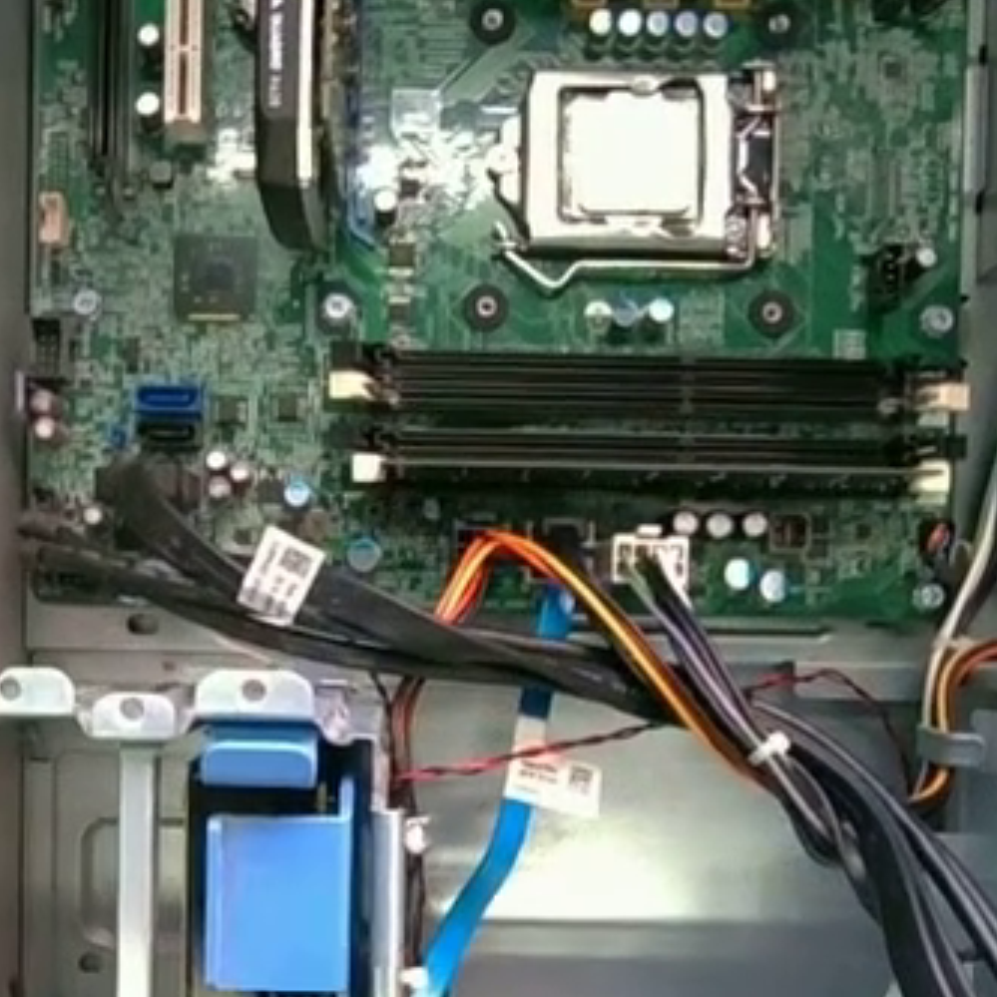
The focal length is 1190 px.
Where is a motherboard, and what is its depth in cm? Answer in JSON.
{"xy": [444, 238], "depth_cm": 30.9}
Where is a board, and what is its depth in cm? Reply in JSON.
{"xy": [157, 267], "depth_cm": 31.1}
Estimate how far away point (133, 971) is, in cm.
17.9
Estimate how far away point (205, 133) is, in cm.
30.5
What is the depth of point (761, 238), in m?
0.30
